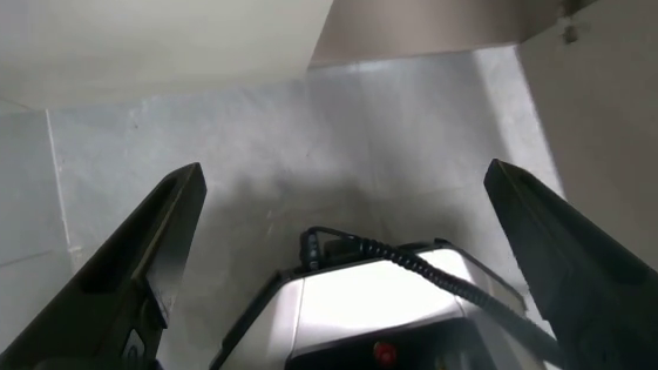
- the surface at (61,281)-the surface at (453,126) closer to camera: the surface at (61,281)
- the surface at (1,92)-the surface at (431,21) closer to camera: the surface at (1,92)
- the surface at (241,334)-the surface at (371,32) closer to camera: the surface at (241,334)
- spatial distance the surface at (241,334) to the surface at (453,126): 55.2 centimeters
- the surface at (340,335) distance from lens: 47.9 centimeters
- the surface at (371,32)–the surface at (340,335) distance: 42.8 centimeters
